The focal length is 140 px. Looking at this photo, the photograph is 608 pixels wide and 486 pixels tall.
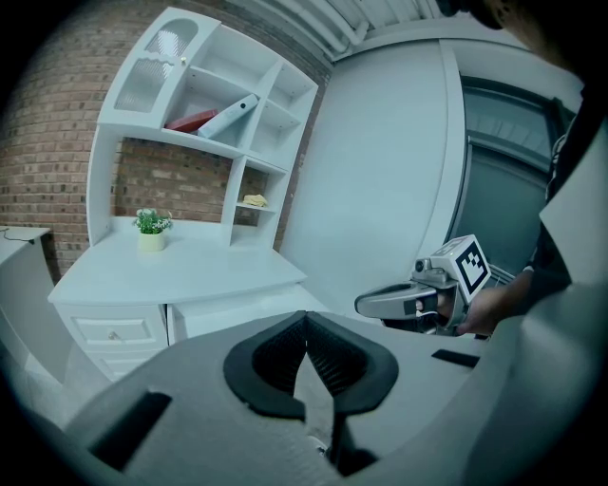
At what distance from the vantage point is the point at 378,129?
73.0cm

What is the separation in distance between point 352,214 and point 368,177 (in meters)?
0.253

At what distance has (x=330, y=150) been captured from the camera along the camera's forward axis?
3.323 ft

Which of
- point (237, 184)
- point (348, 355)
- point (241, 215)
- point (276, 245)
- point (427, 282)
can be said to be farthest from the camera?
point (276, 245)

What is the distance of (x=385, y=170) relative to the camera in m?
0.727

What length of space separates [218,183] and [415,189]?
118.4cm

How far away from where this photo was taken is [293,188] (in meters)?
1.270

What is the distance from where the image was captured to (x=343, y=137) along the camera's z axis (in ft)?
3.024

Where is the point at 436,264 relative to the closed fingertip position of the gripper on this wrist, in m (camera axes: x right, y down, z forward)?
(0.185, -0.018, 0.054)

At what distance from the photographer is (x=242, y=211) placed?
103.7cm

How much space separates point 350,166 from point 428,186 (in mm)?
513

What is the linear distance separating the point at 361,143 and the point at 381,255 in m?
0.745

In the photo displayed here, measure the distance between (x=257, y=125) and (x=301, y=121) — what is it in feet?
0.979

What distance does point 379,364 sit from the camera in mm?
41

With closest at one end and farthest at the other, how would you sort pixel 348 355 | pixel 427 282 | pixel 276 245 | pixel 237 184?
pixel 348 355 < pixel 427 282 < pixel 237 184 < pixel 276 245

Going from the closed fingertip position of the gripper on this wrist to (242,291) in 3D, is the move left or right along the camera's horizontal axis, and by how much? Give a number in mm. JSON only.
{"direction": "left", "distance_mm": 230}

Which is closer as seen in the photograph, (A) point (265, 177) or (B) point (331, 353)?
(B) point (331, 353)

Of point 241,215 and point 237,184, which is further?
point 241,215

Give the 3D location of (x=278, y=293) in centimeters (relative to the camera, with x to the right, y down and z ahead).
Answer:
(-12.2, 26.1, 66.5)

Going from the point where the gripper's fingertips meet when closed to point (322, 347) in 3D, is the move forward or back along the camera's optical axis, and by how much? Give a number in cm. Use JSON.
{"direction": "back", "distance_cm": 3.4}

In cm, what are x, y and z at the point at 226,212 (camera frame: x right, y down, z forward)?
(-45.7, -16.5, 78.2)

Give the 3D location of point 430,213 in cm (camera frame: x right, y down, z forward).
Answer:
(62.3, -13.3, 56.5)

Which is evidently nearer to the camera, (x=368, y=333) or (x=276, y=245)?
(x=368, y=333)

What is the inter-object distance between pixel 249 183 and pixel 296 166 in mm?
471

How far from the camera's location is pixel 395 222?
69.7 centimetres

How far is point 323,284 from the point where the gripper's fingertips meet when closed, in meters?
0.977

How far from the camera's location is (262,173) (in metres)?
1.027
